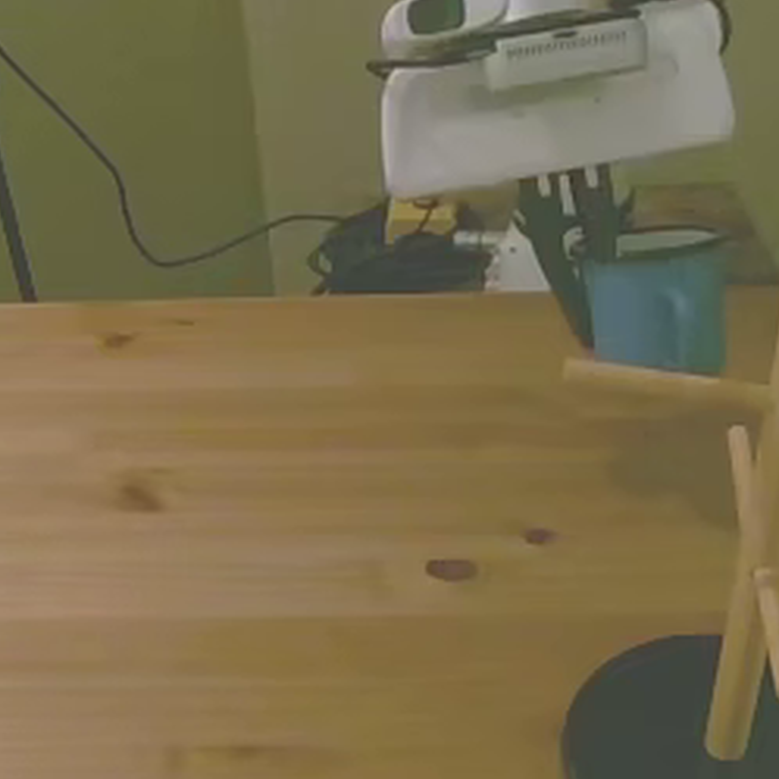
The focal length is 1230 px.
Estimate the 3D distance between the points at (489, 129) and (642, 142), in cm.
8.6
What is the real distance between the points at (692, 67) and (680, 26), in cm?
2.3
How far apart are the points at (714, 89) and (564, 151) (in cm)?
9.0
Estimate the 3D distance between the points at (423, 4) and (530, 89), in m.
0.075
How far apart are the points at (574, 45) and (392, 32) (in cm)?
9.9
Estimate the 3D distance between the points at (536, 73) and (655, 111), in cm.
6.9
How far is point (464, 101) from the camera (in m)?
0.681
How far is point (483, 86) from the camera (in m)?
0.680
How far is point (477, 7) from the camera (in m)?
0.656
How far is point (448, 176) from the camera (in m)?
0.681
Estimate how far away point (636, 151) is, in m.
0.685
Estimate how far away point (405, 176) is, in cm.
67.9
